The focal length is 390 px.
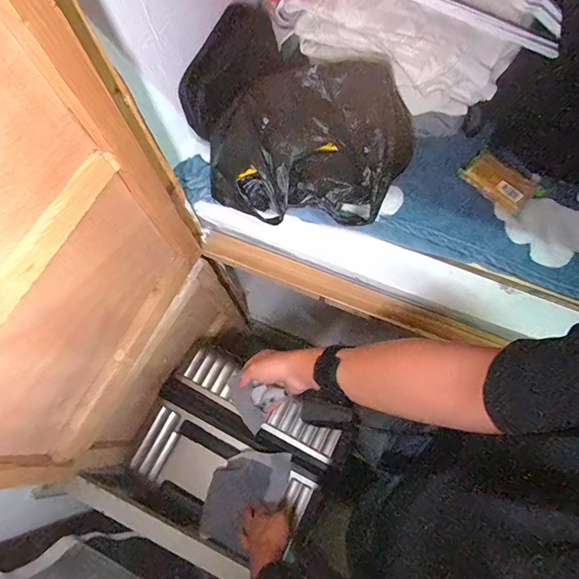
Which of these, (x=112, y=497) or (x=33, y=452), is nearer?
(x=33, y=452)

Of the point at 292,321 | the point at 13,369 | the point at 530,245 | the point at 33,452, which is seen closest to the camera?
the point at 13,369

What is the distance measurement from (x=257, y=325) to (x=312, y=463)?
0.55 metres

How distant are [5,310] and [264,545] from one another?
16.88 inches

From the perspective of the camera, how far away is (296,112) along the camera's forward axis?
56.8cm

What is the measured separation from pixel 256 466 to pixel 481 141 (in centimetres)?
67.0

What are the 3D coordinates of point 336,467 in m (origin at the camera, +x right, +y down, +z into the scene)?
(0.085, 0.323, 0.710)

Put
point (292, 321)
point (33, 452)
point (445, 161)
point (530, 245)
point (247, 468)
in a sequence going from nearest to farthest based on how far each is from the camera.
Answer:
point (33, 452) < point (530, 245) < point (445, 161) < point (247, 468) < point (292, 321)

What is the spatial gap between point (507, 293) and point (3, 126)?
0.64 meters

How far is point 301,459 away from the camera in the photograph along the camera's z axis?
2.357 feet

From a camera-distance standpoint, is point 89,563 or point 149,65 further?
point 89,563

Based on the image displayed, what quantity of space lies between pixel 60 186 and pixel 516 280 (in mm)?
603

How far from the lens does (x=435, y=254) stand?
23.64 inches

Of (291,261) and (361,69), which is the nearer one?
(361,69)

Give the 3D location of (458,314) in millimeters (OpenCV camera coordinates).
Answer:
(259, 39, 600)

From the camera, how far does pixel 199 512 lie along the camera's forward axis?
691mm

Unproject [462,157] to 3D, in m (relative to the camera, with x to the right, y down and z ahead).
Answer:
(0.273, -0.209, 0.619)

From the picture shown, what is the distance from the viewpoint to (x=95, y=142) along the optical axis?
404 mm

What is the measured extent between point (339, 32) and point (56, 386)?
2.060ft

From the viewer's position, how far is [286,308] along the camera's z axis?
3.824 feet

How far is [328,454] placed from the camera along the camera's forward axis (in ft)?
2.36

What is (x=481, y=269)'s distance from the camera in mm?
596

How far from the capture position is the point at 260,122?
572 millimetres
